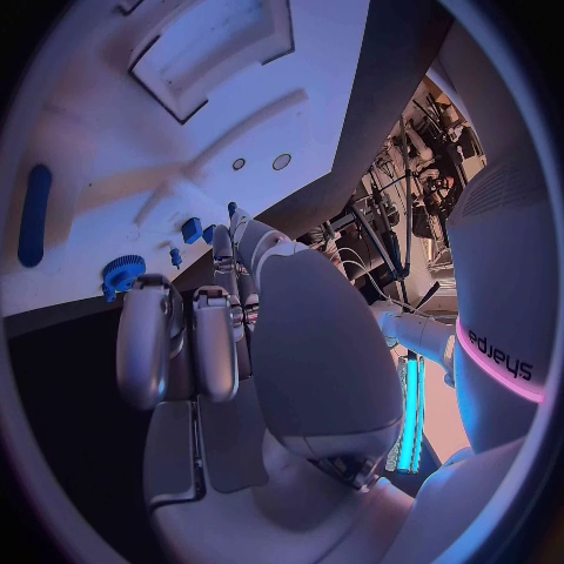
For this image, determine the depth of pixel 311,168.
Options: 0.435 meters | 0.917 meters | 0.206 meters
0.206 meters

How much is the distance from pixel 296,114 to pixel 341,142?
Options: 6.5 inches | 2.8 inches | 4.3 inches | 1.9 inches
4.3 inches

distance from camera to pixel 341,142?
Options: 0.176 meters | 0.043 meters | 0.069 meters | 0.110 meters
0.176 meters

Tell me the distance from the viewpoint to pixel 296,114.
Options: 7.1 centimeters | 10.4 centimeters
10.4 centimeters

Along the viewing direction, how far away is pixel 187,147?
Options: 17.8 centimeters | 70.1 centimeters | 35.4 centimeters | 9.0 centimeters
9.0 centimeters

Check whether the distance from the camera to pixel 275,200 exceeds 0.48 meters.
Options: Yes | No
No

